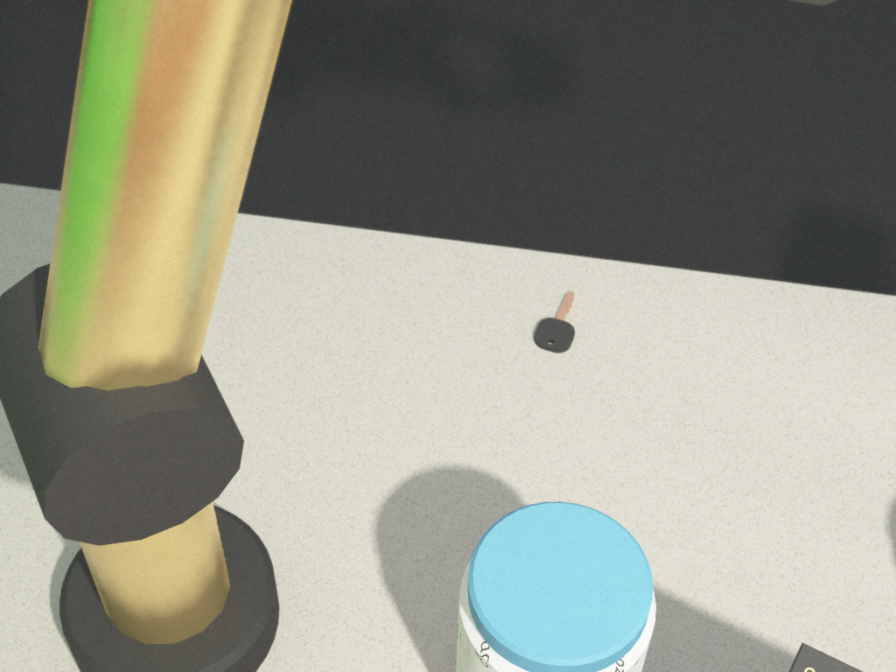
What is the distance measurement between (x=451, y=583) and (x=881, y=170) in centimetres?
141.5

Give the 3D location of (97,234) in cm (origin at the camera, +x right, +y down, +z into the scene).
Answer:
(-12.0, -3.5, 47.9)

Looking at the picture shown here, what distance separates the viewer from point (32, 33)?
2125 millimetres

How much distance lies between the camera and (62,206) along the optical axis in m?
0.494

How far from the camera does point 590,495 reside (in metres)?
0.776

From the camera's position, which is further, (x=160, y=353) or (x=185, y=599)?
(x=185, y=599)

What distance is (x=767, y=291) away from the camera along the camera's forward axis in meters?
0.871

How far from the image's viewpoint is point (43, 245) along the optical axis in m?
0.887

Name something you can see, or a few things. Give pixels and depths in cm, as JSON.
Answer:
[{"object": "jar", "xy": [556, 595], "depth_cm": 59.1}]

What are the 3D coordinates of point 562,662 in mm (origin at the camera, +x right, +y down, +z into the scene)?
(47, 134, 573)

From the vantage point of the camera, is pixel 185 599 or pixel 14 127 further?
pixel 14 127

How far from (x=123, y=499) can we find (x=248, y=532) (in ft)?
0.565

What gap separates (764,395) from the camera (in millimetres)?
821

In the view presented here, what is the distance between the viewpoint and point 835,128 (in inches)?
79.50

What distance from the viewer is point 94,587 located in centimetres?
69.7

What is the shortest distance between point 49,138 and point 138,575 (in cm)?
147.3

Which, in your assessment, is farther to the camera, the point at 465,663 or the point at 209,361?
the point at 209,361

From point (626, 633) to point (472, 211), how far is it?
53.43 inches
